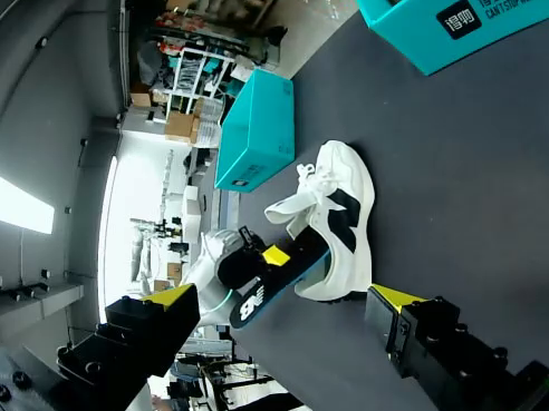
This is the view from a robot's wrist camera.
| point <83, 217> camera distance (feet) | 11.9 |
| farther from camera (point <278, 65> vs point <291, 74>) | point <278, 65> |
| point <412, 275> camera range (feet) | 0.9 |
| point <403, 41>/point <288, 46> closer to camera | point <403, 41> |
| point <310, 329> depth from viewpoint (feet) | 1.6 |
